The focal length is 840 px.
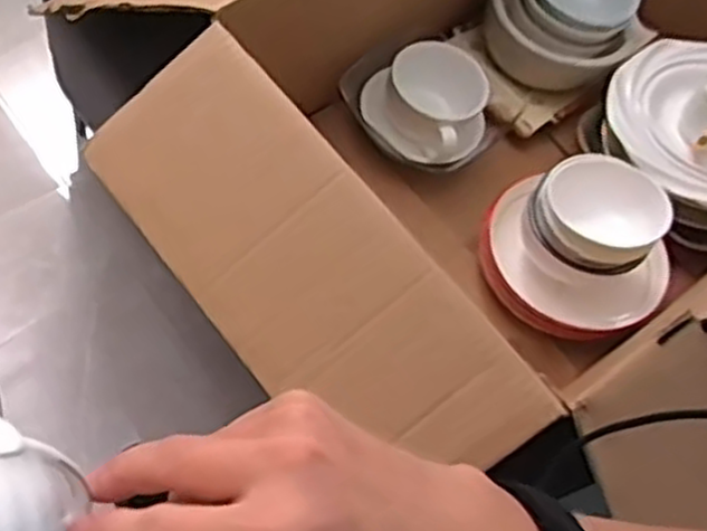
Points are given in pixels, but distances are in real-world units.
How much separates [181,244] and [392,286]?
0.545 ft

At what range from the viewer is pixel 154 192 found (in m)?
0.66

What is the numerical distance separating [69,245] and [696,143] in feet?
2.62

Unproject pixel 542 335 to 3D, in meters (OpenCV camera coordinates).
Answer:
(0.178, 0.072, 0.879)

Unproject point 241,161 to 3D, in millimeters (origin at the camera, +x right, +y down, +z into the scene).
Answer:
(-89, -80, 658)

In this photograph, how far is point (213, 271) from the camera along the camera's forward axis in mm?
649

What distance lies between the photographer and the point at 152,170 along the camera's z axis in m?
0.66

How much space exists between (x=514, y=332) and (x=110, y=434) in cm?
62.8

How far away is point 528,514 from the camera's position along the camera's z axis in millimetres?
313

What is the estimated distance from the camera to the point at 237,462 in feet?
0.86

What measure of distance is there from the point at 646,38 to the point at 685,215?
0.27 meters

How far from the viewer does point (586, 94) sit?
102.6 centimetres

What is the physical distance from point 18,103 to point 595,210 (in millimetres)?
1059

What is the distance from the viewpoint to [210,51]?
26.26 inches

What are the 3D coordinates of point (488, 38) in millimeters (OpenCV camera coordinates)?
(143, -253, 1038)

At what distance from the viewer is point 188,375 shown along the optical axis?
4.027 feet

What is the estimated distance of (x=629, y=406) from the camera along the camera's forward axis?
59.9cm

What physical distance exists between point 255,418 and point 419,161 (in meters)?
0.68
